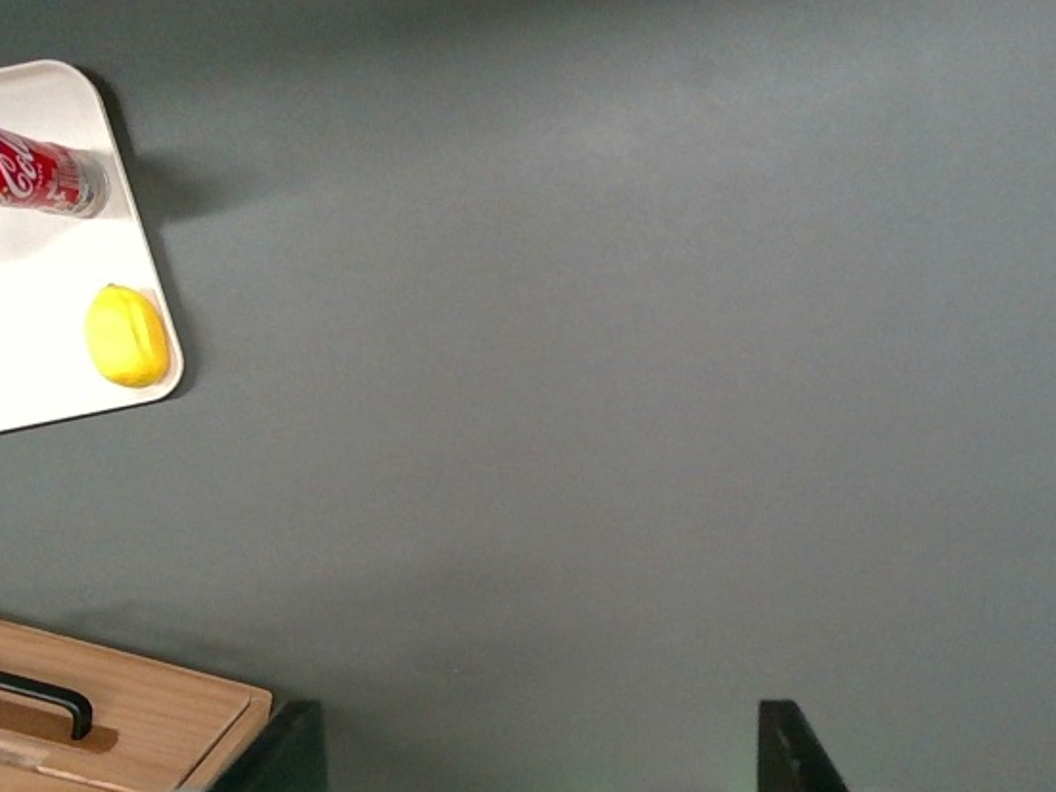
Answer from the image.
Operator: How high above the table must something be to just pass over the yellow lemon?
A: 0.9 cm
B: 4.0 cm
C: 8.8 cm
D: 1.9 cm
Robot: B: 4.0 cm
